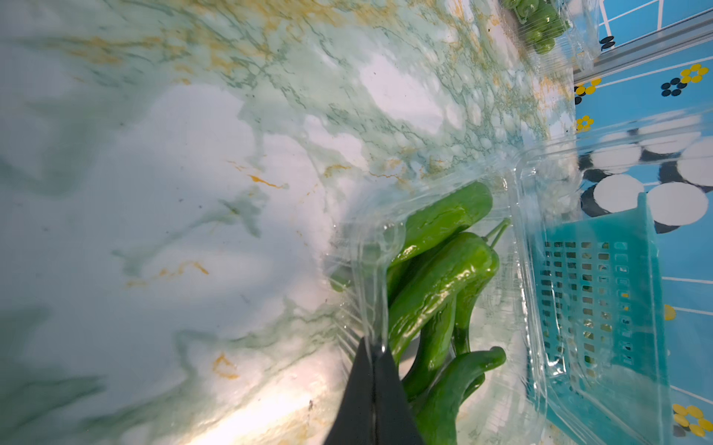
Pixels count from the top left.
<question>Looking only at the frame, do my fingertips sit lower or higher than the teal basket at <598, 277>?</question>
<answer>Lower</answer>
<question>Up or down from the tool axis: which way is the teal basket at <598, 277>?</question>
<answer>Down</answer>
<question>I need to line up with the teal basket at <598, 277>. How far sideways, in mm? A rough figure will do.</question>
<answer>227mm to the right</answer>
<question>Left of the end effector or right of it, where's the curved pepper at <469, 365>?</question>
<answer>Right</answer>
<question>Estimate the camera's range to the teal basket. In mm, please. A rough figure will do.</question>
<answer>About 247mm</answer>
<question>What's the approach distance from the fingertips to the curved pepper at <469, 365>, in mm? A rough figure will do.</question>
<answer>About 24mm</answer>
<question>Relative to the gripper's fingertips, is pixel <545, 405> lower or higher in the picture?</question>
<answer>Lower</answer>
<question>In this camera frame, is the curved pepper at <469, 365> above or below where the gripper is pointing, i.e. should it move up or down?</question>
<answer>Down</answer>
